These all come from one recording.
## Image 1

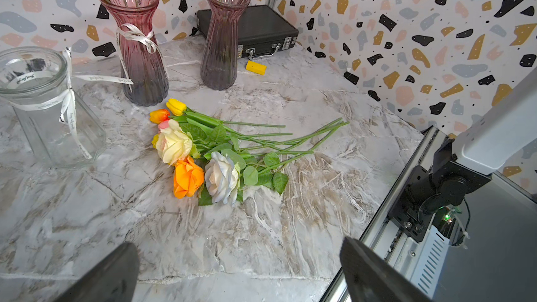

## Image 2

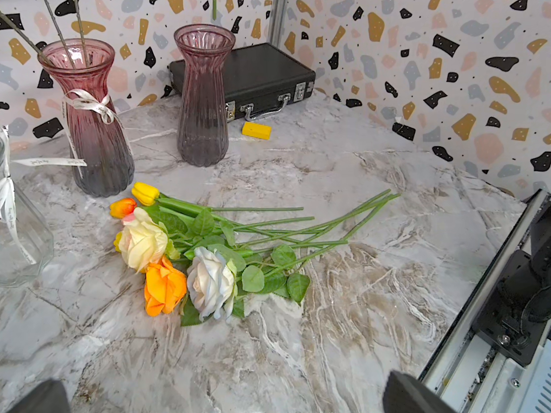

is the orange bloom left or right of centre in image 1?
Left.
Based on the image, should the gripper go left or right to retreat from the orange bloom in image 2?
Right.
